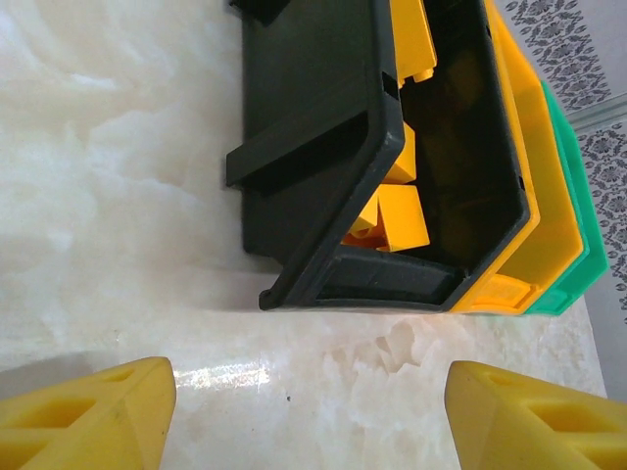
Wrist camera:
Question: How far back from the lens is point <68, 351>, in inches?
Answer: 4.2 in

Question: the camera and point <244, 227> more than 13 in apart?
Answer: No

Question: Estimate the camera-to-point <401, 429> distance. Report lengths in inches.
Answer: 8.1 in

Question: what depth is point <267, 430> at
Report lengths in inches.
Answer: 5.7 in

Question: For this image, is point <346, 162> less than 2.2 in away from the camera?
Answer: No

